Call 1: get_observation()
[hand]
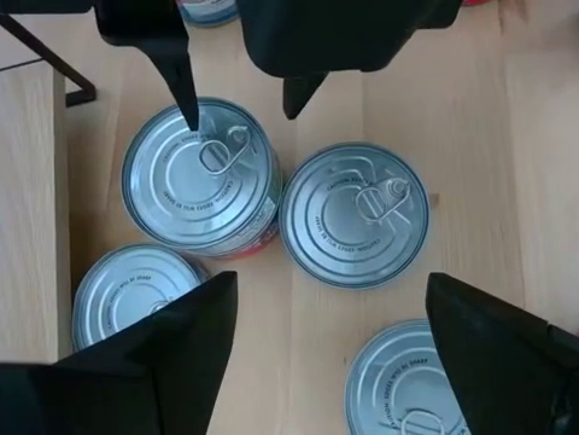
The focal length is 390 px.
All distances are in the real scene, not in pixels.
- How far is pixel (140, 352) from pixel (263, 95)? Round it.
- 25 centimeters.
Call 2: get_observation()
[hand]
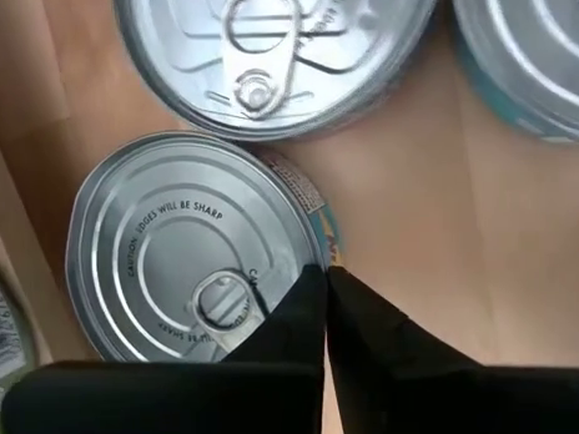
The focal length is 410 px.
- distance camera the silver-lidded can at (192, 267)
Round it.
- 12 centimeters.
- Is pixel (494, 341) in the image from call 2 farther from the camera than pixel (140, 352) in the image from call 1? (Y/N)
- Y.
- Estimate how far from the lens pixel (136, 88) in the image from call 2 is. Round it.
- 15 centimeters.
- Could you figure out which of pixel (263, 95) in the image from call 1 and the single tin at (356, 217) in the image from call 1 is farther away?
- Pixel (263, 95) in the image from call 1.
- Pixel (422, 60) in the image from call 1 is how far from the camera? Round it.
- 27 centimeters.
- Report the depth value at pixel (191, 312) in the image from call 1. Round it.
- 8 centimeters.
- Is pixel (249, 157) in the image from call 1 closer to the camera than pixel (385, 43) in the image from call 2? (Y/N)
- N.
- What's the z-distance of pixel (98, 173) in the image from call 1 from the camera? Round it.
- 30 centimeters.
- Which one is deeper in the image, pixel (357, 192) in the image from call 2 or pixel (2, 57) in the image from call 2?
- Pixel (2, 57) in the image from call 2.
